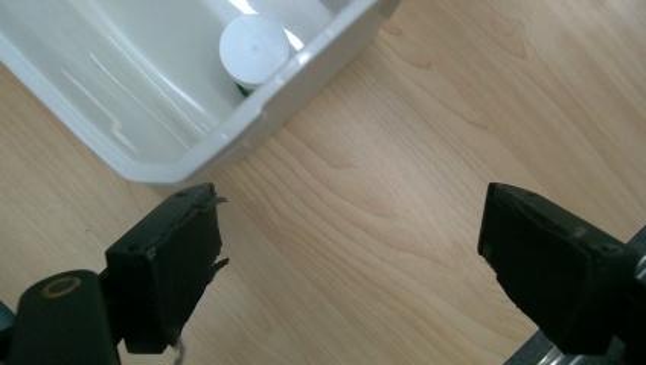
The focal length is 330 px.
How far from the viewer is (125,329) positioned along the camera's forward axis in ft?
0.216

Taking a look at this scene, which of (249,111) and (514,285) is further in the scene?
(249,111)

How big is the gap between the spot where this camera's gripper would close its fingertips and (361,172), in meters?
0.142

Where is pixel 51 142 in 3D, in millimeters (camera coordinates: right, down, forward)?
(-196, -29, 238)

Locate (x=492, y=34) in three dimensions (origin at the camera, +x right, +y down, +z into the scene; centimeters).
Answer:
(13.3, -11.5, 25.6)

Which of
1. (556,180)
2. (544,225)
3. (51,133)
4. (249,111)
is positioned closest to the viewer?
(544,225)

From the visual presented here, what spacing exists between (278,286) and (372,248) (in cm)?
7.7

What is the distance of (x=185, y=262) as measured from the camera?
73 mm

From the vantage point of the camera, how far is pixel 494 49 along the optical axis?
256 mm

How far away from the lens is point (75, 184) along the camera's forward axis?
0.786 ft

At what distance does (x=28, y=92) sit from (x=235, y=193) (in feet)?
0.538

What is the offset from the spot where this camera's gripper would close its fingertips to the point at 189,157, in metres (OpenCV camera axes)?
(-0.057, -0.016, 0.007)

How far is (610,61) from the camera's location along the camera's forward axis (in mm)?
263

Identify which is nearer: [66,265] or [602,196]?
[66,265]

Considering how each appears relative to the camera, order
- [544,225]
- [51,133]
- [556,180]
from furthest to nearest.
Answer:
1. [556,180]
2. [51,133]
3. [544,225]

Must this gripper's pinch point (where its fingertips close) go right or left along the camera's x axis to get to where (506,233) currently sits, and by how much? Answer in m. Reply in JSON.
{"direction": "right", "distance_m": 0.037}

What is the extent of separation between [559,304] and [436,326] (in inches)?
8.47

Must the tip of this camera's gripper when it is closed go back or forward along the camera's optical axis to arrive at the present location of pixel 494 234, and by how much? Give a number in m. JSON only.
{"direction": "back", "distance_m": 0.026}

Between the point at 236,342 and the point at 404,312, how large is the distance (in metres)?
0.130

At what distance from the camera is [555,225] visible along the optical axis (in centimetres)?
6.9

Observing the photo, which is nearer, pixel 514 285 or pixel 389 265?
pixel 514 285

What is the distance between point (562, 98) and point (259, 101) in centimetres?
25.9

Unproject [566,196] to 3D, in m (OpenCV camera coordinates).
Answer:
(0.195, 0.012, 0.263)

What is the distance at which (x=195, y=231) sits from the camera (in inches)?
3.05

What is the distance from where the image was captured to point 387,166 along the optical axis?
0.253 metres

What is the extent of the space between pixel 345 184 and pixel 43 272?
0.230 m

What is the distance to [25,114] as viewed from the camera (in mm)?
236
